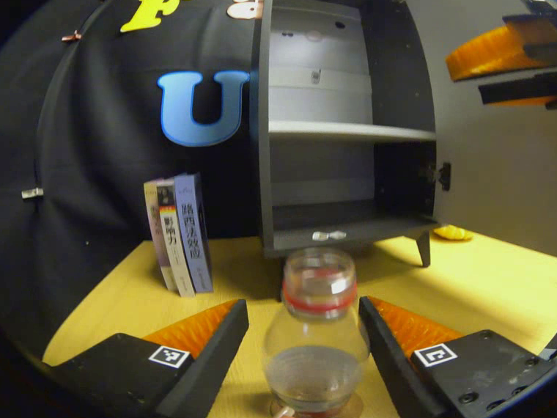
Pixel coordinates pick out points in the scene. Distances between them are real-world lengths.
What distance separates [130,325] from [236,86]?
0.793m

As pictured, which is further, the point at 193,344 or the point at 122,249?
the point at 122,249

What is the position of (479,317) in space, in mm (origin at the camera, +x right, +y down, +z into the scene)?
(337, 229, 249)

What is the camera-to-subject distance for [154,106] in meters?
0.621

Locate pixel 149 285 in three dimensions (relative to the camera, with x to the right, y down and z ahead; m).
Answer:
(-0.297, 0.201, 0.450)

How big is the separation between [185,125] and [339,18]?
2.200 ft

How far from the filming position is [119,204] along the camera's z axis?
2.171ft

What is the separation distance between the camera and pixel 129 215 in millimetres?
678

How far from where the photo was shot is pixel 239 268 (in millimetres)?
549

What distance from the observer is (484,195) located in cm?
29.0

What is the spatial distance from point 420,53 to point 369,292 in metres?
0.623

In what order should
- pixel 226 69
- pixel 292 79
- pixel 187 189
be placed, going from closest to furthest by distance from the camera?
pixel 187 189 < pixel 292 79 < pixel 226 69

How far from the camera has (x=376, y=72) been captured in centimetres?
55.7

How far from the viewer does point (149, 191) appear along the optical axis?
376 mm

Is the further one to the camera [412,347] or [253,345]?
[253,345]

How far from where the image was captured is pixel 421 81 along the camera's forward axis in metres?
0.389

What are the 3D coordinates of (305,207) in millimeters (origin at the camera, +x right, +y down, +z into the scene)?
(70, -3, 593)

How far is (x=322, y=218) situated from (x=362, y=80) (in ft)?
1.663

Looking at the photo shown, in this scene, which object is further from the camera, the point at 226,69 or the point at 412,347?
the point at 226,69

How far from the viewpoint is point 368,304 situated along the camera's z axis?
0.129 m

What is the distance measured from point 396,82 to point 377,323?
64.7 cm

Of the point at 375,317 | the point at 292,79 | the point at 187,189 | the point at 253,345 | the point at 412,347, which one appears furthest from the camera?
the point at 292,79

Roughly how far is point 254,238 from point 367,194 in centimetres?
37.9
